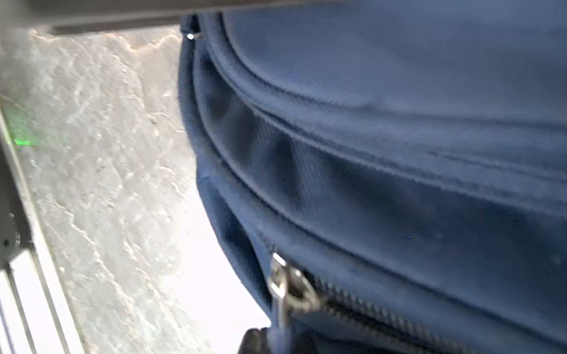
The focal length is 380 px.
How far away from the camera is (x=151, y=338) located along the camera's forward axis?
0.279 m

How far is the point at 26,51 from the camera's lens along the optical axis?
0.335 meters

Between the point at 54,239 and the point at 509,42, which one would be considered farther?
the point at 54,239

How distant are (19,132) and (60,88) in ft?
0.182

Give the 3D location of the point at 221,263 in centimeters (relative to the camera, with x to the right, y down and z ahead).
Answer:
(-4.1, 5.2, 26.3)

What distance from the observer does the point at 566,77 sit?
0.069 metres

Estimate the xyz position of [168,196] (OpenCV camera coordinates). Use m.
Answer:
(-0.082, 0.011, 0.278)

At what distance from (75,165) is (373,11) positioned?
0.293 meters

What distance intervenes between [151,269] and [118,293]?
3.3cm

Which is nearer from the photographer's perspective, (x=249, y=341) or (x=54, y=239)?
(x=249, y=341)

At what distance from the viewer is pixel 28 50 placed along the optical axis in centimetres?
33.5

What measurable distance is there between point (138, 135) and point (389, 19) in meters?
0.246

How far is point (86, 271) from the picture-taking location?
30.1cm

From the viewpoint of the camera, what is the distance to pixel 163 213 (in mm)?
279

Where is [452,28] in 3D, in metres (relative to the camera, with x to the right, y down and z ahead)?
(0.037, -0.030, 0.079)

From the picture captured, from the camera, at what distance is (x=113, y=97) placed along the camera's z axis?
0.300 meters

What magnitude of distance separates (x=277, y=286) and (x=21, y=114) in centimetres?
33.5

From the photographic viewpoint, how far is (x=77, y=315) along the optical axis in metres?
0.302

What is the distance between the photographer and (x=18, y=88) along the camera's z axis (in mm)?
336

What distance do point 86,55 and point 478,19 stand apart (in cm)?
31.7
